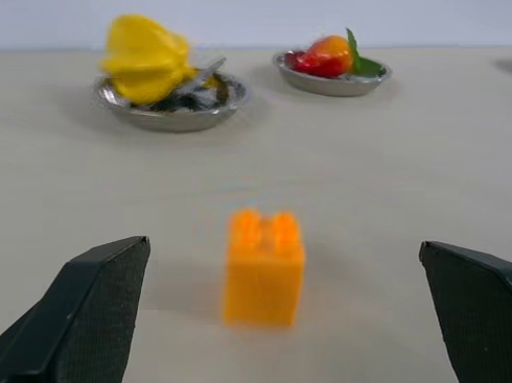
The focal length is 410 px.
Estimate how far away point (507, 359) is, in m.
0.070
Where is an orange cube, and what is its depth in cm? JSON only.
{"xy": [263, 269], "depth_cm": 18.0}
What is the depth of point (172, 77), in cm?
37.5
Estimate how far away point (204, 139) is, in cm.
37.0
